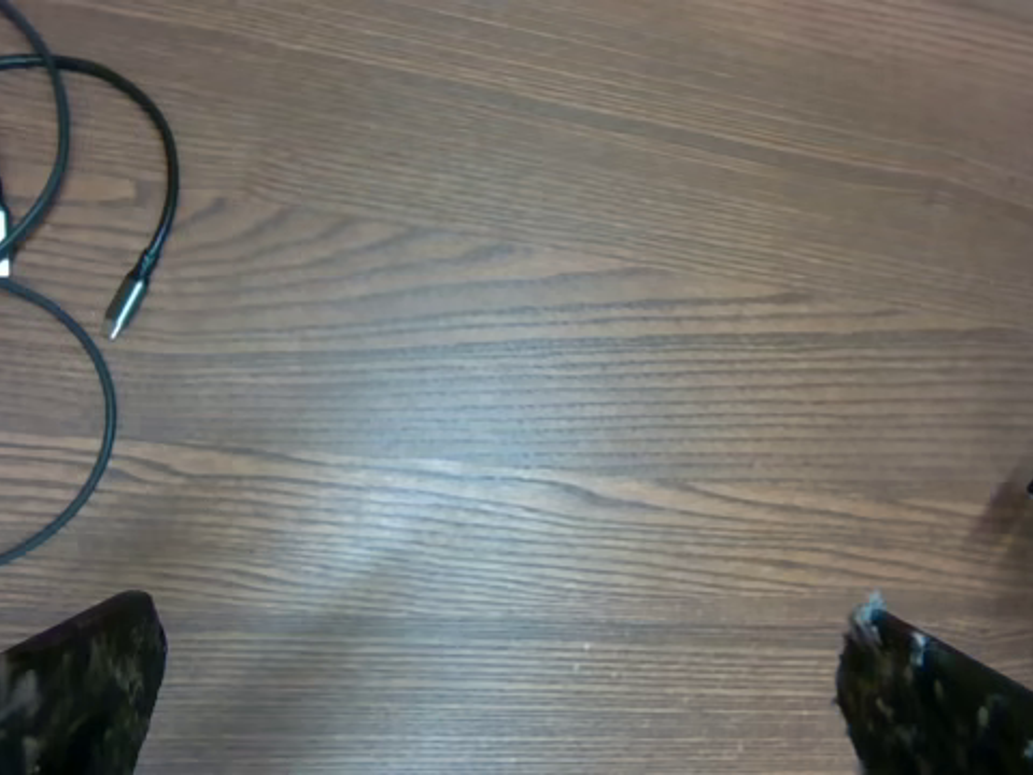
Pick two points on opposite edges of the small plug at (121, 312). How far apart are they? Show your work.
Physical size ≈ 3.1 cm
Edge pixels: (108, 336), (142, 276)
Size in pixels = √((142 − 108)² + (336 − 276)²) = 69 px
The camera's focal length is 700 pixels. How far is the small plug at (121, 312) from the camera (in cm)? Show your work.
Distance = focal length × physical size ÷ size in pixels = 700 × 3.1 ÷ 69 = 31.4 cm
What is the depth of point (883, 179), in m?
0.464
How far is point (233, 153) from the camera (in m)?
0.346
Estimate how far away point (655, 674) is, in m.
0.352
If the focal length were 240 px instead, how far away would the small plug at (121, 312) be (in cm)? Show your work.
Distance = focal length × physical size ÷ size in pixels = 240 × 3.1 ÷ 69 = 10.8 cm
